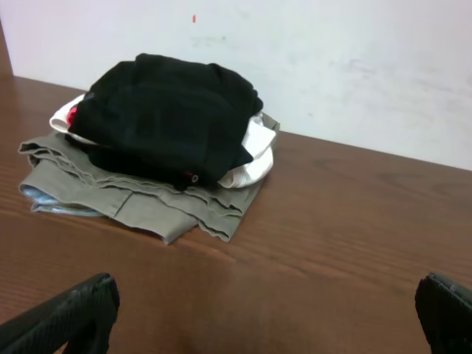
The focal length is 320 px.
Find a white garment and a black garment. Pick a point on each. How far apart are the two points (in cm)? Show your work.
White garment: at (246, 175), depth ≈ 37.6 cm
Black garment: at (167, 109), depth ≈ 34.9 cm
Gap across the image ≈ 11.1 cm
Depth gap = 37.6 − 34.9 = 2.7 cm
Distance = √(gap across the image² + depth gap²) = √(11.1² + 2.7²) = 11.4 cm
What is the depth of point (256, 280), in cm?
30.4
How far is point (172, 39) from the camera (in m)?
0.546
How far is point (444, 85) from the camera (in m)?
0.538
